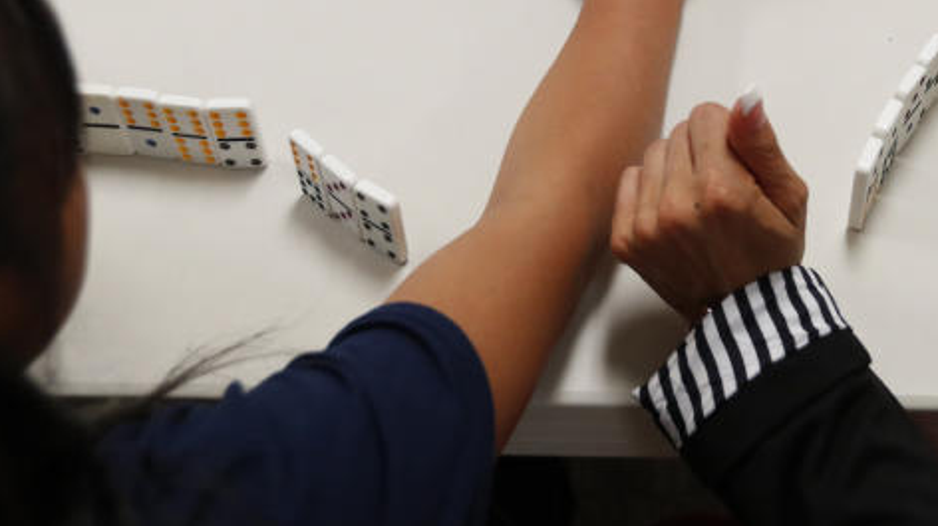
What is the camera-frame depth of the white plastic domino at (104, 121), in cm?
80.6
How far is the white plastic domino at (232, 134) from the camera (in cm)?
79.9
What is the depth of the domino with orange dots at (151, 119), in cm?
80.0
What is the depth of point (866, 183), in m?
0.752
